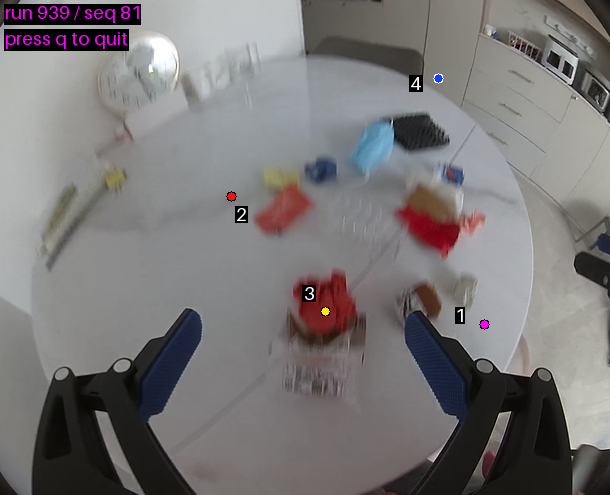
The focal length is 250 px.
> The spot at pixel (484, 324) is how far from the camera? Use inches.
9.9
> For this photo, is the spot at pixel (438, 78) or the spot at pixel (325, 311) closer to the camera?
spot at pixel (325, 311)
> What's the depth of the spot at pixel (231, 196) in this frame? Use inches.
15.0
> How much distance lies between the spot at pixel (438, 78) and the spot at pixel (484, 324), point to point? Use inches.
79.6
